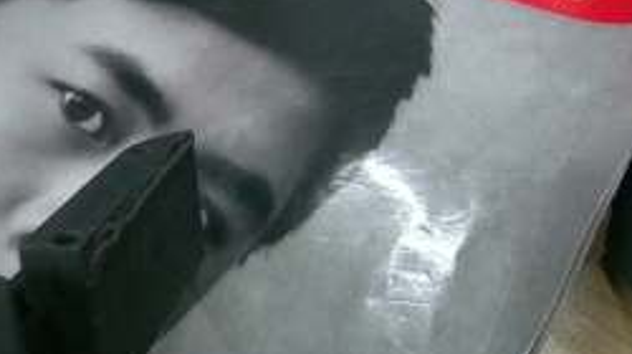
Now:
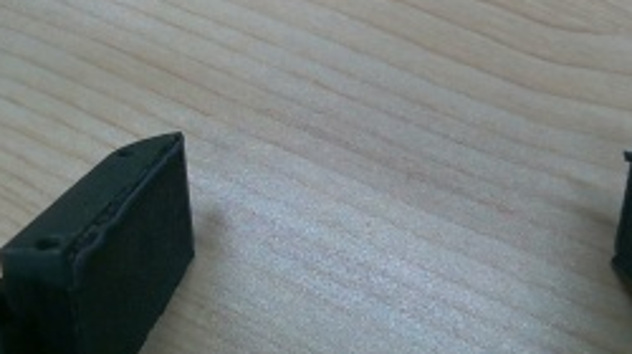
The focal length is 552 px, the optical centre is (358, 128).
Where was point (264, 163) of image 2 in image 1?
out of view
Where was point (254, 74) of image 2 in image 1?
out of view
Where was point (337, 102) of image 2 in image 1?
out of view
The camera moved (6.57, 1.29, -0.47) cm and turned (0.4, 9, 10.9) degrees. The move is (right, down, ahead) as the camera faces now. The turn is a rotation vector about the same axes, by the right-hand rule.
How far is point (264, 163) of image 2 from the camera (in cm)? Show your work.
Match in image 1: out of view, so can't triangulate
Estimated depth ~ 11.3 cm
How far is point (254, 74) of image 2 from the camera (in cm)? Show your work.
Match in image 1: out of view, so can't triangulate
Estimated depth ~ 12.3 cm
